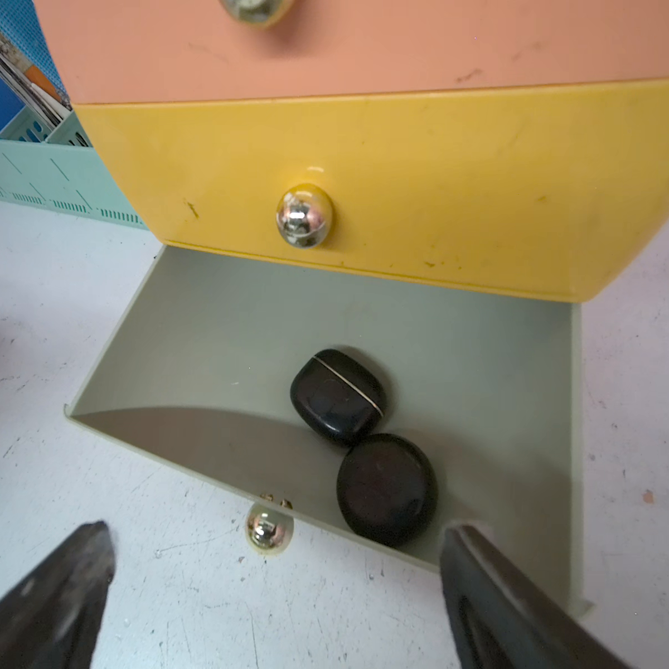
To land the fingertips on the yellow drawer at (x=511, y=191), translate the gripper 0.073 m to the right, 0.072 m up and 0.066 m forward.
